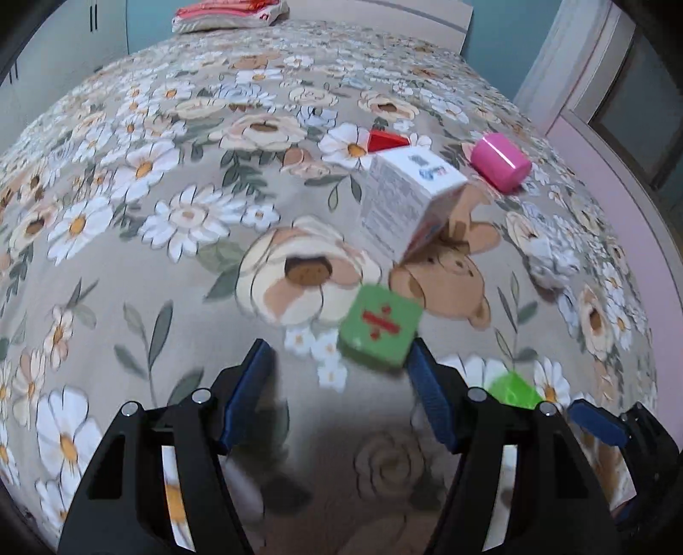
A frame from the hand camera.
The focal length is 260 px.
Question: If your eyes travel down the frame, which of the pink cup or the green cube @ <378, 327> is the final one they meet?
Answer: the green cube

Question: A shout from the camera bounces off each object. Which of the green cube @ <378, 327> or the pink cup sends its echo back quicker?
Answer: the green cube

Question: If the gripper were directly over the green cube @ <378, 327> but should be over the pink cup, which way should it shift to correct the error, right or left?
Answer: right

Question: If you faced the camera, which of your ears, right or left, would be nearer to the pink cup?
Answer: left

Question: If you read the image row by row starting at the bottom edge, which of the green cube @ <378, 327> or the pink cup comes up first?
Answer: the green cube

